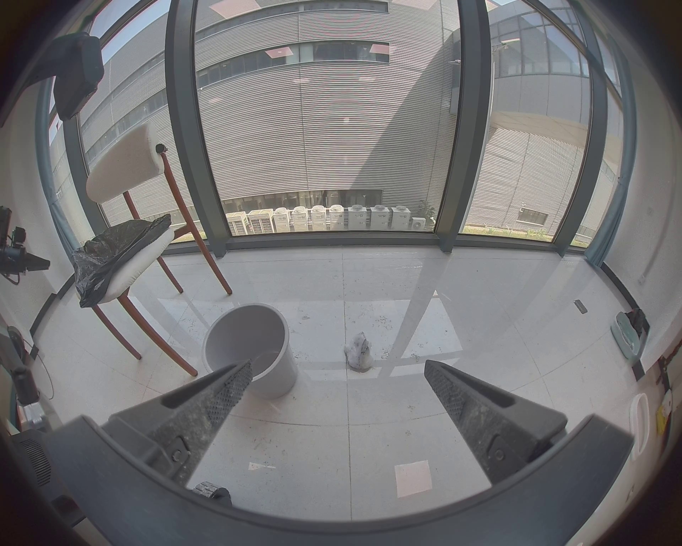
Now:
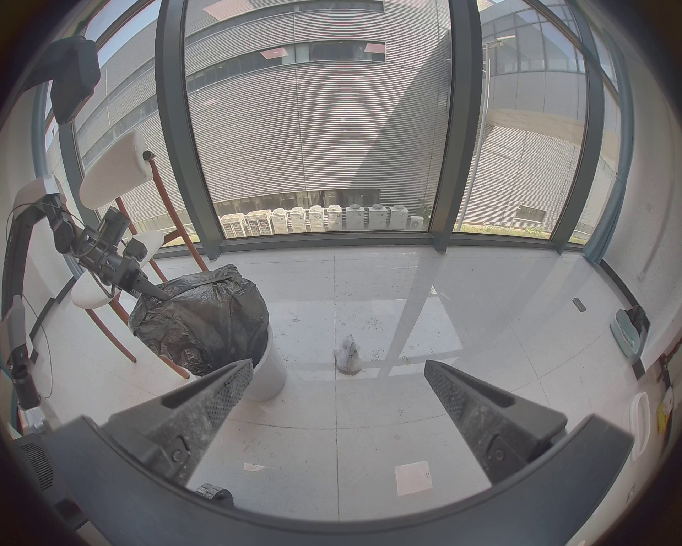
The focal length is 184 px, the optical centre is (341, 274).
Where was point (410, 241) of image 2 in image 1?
[417, 241]
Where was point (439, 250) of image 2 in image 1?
[445, 251]
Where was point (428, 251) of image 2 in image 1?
[434, 252]
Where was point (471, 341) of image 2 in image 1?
[478, 339]
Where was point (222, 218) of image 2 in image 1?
[226, 215]
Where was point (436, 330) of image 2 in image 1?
[444, 329]
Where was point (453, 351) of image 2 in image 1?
[460, 349]
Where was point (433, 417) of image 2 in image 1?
[443, 413]
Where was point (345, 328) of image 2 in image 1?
[355, 326]
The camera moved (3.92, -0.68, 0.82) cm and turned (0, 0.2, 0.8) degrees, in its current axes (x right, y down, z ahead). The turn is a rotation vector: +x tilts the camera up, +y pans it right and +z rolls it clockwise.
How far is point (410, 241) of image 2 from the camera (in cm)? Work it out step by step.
Match in image 1: (417, 241)
Lens distortion: small
Without the rotation = (417, 241) rotated by (0, -0.2, -0.8) degrees = (416, 240)
Disparity in x = 416 - 410 = 6 px, too small to triangulate
Estimated depth ~ 111.1 cm
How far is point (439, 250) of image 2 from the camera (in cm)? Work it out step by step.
Match in image 1: (445, 251)
Lens distortion: too large to triangulate
Estimated depth ~ 105.6 cm
